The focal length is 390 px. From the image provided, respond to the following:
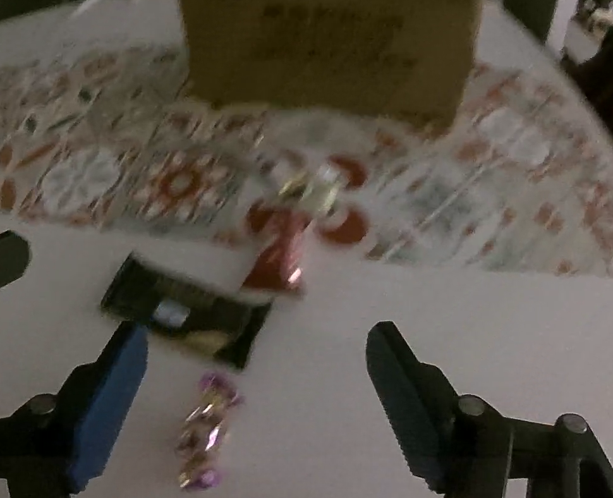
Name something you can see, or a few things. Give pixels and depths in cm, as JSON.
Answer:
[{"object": "purple candy", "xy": [204, 437], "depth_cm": 15.3}, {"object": "dark flat packet", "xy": [188, 313], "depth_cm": 19.1}]

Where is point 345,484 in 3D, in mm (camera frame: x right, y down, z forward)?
(21, 107, 153)

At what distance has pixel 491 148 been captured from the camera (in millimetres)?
293

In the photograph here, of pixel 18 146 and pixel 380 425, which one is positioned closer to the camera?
pixel 380 425

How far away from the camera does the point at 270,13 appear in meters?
0.243

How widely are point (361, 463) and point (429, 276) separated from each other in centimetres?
11.1

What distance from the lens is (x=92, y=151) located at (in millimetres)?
283

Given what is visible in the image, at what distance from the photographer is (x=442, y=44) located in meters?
0.246

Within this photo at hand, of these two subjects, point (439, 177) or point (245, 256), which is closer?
point (245, 256)

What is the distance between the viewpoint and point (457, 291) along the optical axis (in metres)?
0.214

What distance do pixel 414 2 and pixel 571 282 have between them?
21.6 cm

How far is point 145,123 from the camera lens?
11.99 inches

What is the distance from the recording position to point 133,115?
313 mm

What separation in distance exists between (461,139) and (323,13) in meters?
0.149

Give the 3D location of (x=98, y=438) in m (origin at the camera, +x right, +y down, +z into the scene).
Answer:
(-0.043, 0.042, 0.068)

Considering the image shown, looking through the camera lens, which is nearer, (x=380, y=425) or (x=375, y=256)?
(x=380, y=425)

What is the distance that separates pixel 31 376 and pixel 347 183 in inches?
9.23

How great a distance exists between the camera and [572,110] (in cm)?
34.1
